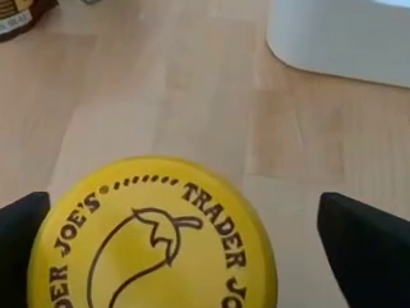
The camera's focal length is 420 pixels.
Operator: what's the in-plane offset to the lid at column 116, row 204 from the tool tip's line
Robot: left by 1.6cm / up by 1.7cm
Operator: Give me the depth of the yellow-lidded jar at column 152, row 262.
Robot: 7.4cm
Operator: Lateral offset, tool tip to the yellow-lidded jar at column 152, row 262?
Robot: left by 0.9cm
